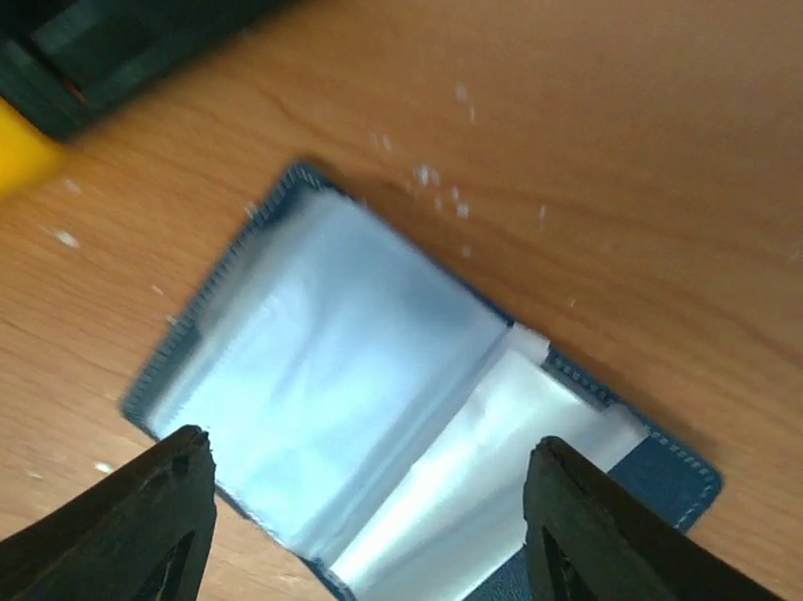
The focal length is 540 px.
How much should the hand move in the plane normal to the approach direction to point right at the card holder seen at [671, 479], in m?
Right by 0.083 m, down by 0.046 m
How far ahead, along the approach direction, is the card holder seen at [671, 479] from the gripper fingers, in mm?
34 mm
